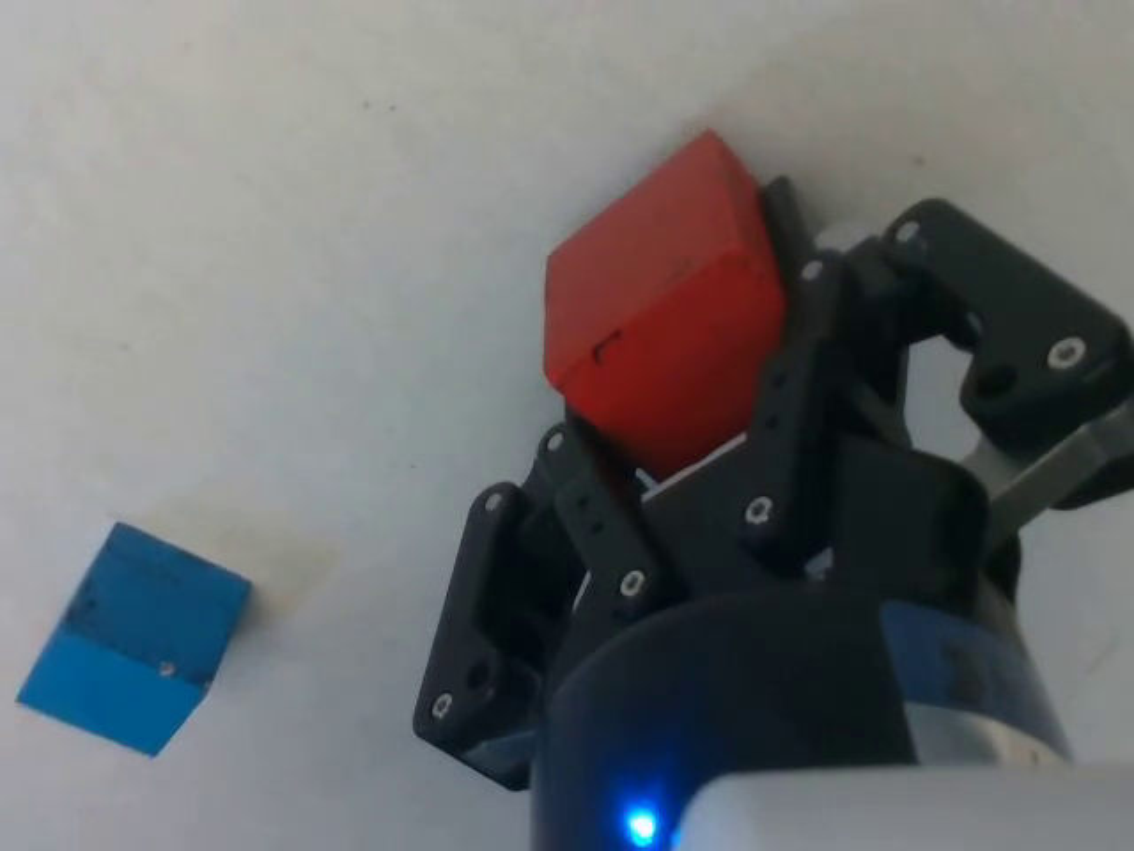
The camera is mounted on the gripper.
the blue cube depth value:
13.7 inches
the blue cube width:
2.0 inches
